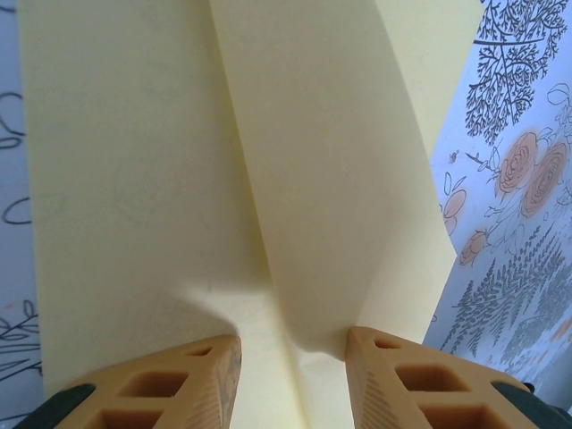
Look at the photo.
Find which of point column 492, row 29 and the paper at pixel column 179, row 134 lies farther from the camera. point column 492, row 29
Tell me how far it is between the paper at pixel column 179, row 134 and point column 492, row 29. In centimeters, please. about 9.5 centimeters
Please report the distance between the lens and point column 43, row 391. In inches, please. about 2.6 inches
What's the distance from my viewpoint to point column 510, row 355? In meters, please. about 0.301 meters
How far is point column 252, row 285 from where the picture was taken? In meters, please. about 0.087 meters
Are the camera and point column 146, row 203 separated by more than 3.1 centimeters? yes
